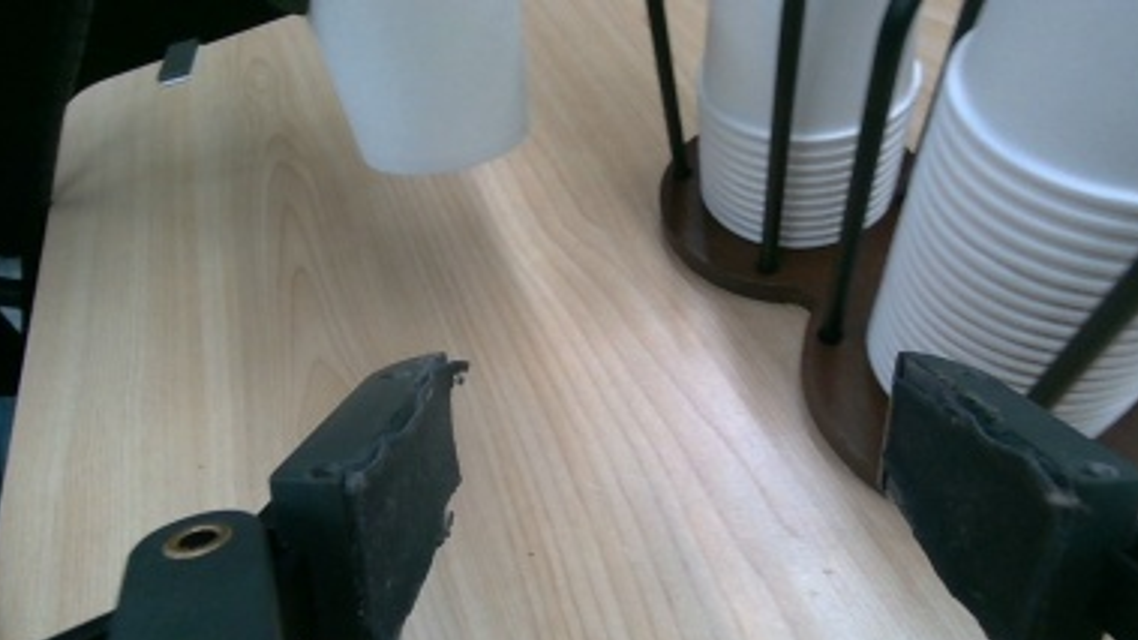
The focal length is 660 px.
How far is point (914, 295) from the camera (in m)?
0.176
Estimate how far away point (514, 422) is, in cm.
23.4
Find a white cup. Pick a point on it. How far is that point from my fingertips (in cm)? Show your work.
Where the fingertips would meet: pixel (668, 398), depth ≈ 11.2 cm
White cup: pixel (424, 55), depth ≈ 17.6 cm
Forward = object depth − fingertip depth = 17.6 − 11.2 = 6.4 cm
Right of the fingertips ≈ -6.1 cm
Down from the fingertips ≈ -8.9 cm
Total distance = √(forward² + right² + down²) = √(6.4² + (-6.1)² + (-8.9)²) = 12.5 cm
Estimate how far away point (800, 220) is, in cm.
23.5
